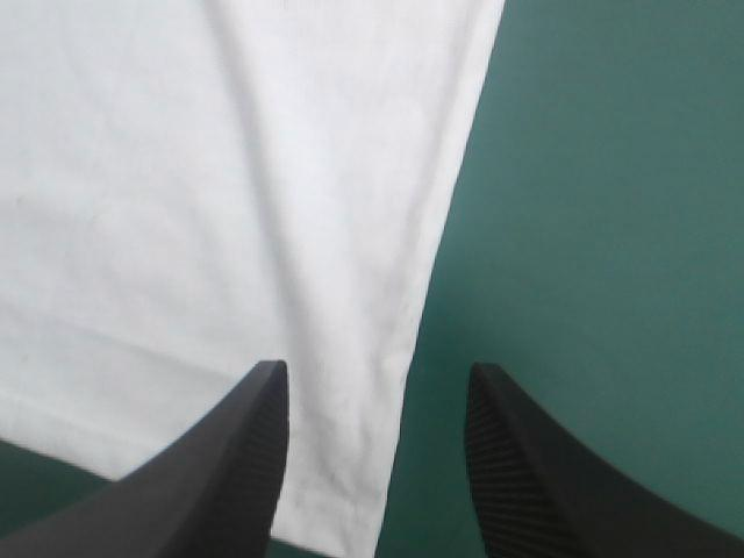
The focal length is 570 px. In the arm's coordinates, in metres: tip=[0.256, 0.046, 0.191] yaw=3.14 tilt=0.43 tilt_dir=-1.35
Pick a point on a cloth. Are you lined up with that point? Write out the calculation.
Cloth: at (228, 173)
Going straight down, the gripper lands at: (400, 346)
Error right in the picture ≈ -0.072 m
Error up in the picture ≈ 0.070 m
Picture right, in the arm's axes = (cos(yaw), sin(yaw)) = (cos(3.14), sin(3.14)) = (-1.000, 0.002)
Picture up, in the arm's axes = (-sin(yaw), cos(yaw)) = (-0.002, -1.000)
Move = error right × picture right + error up × picture up = -0.072 × (-1.000, 0.002) + 0.070 × (-0.002, -1.000) = (0.072, -0.070) m
Target = tip + move = (0.256, 0.046) + (0.072, -0.070) = (0.328, -0.024) m
Length of the move = √(0.072² + (-0.070)²) = 0.100 m
Lined up (within 0.02 m)? 0.100 ≥ 0.02, so no
